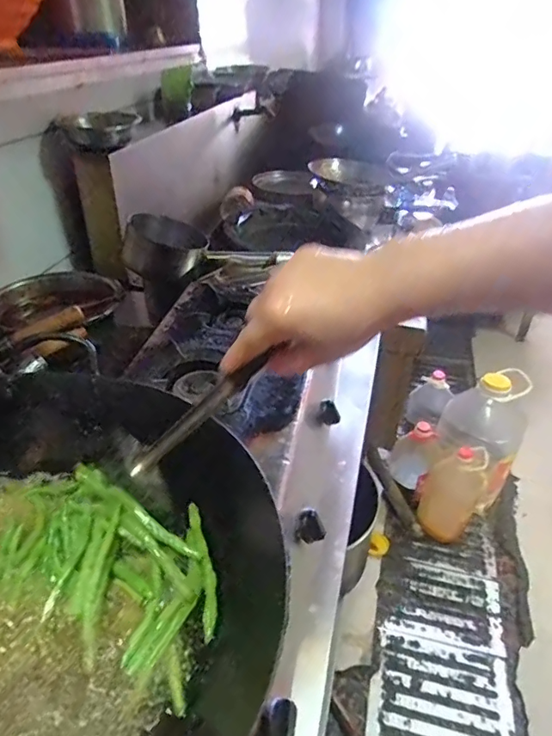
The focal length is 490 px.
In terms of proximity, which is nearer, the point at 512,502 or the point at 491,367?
the point at 512,502

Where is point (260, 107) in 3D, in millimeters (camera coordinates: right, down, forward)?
(-56, -969, 1830)

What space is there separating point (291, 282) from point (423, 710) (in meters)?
1.278

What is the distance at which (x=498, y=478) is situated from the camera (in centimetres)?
165.1

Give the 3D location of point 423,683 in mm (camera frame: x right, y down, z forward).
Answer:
(371, 796, 1240)

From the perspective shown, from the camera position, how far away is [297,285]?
345mm

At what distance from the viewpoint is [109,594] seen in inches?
16.01

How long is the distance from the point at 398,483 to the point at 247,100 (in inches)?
57.24

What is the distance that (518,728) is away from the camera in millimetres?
1169

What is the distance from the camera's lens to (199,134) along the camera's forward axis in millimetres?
1590

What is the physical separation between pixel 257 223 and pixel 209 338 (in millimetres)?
788

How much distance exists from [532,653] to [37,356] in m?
1.432

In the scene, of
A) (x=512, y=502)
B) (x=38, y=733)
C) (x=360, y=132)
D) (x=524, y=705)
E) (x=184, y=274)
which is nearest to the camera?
(x=38, y=733)

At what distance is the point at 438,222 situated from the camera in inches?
70.10

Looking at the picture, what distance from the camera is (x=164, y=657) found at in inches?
14.58

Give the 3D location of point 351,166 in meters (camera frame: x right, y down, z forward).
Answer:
(0.287, -0.769, 1.878)

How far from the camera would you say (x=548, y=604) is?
4.719ft

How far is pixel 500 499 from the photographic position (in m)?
1.714

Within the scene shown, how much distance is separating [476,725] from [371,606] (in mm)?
344

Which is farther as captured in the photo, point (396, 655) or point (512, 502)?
point (512, 502)

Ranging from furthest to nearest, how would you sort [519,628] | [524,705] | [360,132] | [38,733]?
[360,132] → [519,628] → [524,705] → [38,733]

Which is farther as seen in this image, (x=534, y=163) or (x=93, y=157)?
(x=534, y=163)

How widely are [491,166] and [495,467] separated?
1286 millimetres
